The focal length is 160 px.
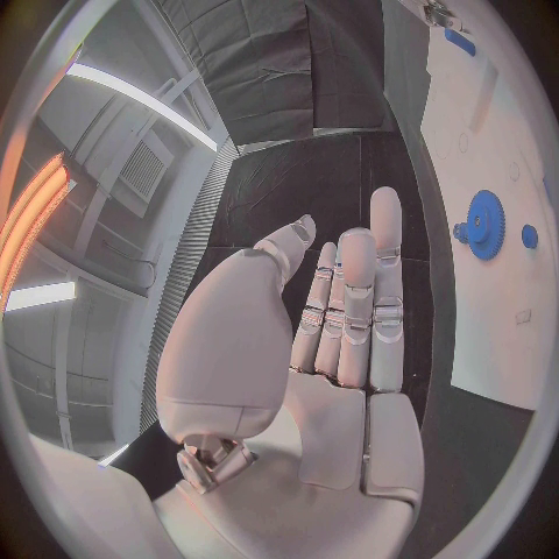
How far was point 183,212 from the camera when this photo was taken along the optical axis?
1374mm

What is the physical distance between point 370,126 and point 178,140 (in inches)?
83.37

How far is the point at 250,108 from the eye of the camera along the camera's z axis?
859 mm

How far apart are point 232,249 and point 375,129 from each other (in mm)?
1190

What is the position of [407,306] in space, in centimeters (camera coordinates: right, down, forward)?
(53.7, 9.0, 55.3)

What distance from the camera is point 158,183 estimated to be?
133.7 centimetres

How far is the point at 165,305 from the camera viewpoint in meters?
1.11

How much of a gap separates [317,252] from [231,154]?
4.428ft

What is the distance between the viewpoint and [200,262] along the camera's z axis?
1.03 metres

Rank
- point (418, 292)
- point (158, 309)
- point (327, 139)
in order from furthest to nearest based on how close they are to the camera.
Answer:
point (158, 309)
point (327, 139)
point (418, 292)

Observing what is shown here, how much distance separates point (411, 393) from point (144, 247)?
2.26 metres

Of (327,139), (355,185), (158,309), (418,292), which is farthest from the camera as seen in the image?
(158,309)

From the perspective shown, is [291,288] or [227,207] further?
[227,207]

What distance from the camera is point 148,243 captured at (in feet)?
4.32

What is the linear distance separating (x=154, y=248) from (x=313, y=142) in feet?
5.54

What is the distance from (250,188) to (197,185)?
32.87 inches

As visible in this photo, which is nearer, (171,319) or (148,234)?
(171,319)

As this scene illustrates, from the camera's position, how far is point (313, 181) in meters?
0.86

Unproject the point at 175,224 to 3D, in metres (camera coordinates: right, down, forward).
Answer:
(-1.100, -0.467, 1.368)

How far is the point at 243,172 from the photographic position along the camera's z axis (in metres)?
1.13

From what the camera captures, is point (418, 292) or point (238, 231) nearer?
point (418, 292)

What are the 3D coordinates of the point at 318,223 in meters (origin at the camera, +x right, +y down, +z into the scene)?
(0.187, -0.238, 0.781)

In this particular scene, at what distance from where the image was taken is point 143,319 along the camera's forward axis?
1173 mm
